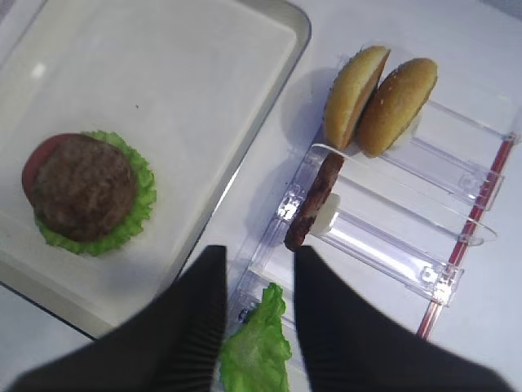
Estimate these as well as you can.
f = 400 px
Could you tell me the width of the patty at (x=84, y=188) in centimeters? Number only.
8.5
